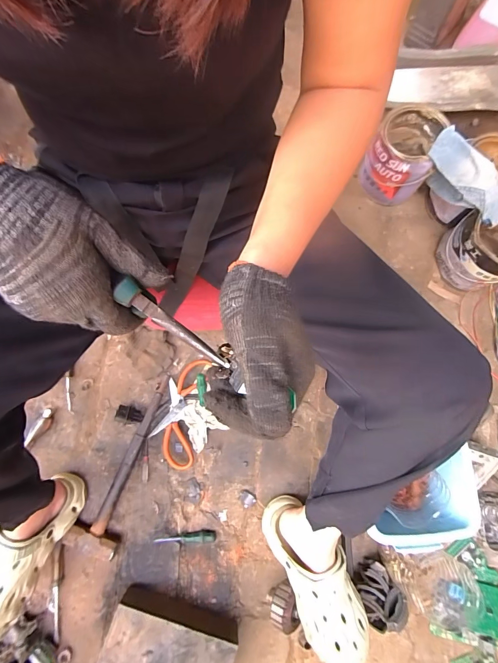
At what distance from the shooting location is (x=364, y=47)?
0.24 meters

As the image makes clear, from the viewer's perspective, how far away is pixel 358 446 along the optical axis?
433 millimetres

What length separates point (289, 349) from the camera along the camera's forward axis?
0.671ft

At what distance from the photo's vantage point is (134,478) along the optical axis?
66.8 cm

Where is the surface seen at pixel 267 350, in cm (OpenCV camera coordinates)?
(1.1, 1.1, 19.7)

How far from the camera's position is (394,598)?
58.7 centimetres

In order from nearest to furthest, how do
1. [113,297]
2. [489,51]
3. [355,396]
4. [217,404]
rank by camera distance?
[217,404], [113,297], [355,396], [489,51]

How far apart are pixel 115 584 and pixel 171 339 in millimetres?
482

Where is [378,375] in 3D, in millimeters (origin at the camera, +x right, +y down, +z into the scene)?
(147, 50, 372)

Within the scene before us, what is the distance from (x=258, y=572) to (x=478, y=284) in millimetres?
799

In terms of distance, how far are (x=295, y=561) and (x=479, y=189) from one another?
814 millimetres

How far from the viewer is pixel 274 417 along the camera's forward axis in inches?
7.28

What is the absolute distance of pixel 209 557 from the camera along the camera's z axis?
639mm

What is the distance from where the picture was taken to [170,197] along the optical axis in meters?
0.36

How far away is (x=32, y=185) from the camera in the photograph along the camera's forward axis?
20.6cm

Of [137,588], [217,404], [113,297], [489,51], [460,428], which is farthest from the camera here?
[489,51]

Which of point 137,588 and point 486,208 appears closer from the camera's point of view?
point 137,588

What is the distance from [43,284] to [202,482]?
0.58 m

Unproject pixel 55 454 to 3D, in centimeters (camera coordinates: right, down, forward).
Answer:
(-39.6, 25.2, 67.0)

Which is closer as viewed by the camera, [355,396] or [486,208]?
[355,396]

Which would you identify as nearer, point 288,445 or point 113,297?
point 113,297

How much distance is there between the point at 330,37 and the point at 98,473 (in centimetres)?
74.9

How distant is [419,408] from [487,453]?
0.46 m
